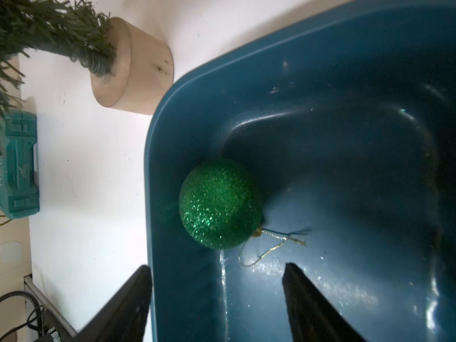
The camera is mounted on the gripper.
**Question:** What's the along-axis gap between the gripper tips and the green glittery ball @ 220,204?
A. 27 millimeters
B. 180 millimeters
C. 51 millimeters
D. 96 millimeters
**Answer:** A

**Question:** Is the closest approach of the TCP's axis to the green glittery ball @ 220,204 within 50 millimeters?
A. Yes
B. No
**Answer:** A

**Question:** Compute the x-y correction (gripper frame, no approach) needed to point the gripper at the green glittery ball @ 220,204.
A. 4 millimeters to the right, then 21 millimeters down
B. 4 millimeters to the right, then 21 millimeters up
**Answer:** B

